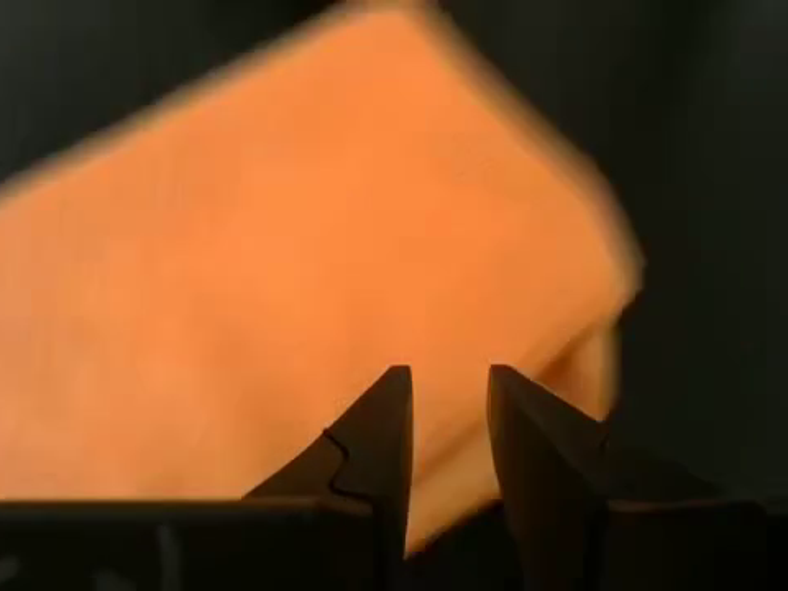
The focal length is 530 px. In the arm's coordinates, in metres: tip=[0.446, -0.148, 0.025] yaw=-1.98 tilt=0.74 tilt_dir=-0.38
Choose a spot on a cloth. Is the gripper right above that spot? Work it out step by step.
Cloth: pixel (202, 296)
Where the gripper would land: (446, 417)
Gap right in the picture ≈ -0.067 m
Gap up in the picture ≈ 0.034 m
Picture right, in the arm's axes = (cos(yaw), sin(yaw)) = (cos(-1.98), sin(-1.98)) = (-0.398, -0.917)
Picture up, in the arm's axes = (-sin(yaw), cos(yaw)) = (0.917, -0.398)
Move = gap right × picture right + gap up × picture up = -0.067 × (-0.398, -0.917) + 0.034 × (0.917, -0.398) = (0.058, 0.048) m
Target = tip + move = (0.446, -0.148) + (0.058, 0.048) = (0.504, -0.100) m
Distance to move = √(0.058² + 0.048²) = 0.075 m
Lined up (within 0.02 m)? 0.075 ≥ 0.02, so no
